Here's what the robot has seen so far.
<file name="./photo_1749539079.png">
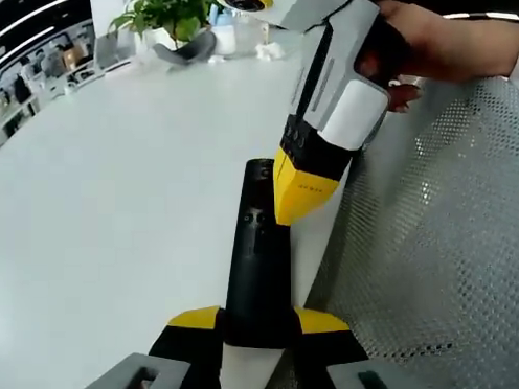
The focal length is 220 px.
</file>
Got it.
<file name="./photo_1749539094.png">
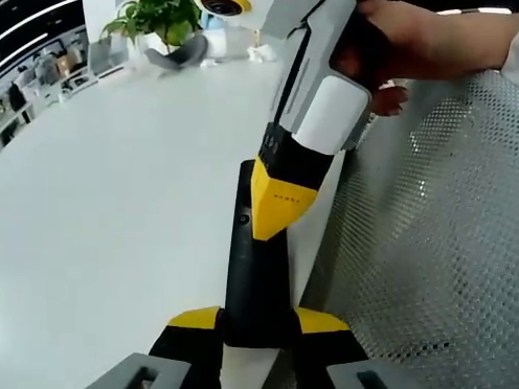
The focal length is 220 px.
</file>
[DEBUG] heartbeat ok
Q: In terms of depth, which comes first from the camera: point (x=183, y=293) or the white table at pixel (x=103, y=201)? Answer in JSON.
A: {"value": "point (x=183, y=293)"}
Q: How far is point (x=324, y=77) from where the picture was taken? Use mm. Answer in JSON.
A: {"value_mm": 71}
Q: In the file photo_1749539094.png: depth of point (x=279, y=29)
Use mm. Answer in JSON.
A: {"value_mm": 108}
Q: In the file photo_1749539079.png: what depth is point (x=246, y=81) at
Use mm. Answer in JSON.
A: {"value_mm": 382}
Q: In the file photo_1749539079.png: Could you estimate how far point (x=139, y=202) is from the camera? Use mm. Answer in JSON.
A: {"value_mm": 183}
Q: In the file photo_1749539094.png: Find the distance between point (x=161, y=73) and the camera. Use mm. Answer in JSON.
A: {"value_mm": 508}
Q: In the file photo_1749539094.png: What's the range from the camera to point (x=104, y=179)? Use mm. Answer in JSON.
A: {"value_mm": 212}
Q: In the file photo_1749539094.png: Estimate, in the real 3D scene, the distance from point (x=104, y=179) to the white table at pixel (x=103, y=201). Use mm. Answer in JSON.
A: {"value_mm": 39}
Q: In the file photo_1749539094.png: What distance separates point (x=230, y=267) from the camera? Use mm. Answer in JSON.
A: {"value_mm": 126}
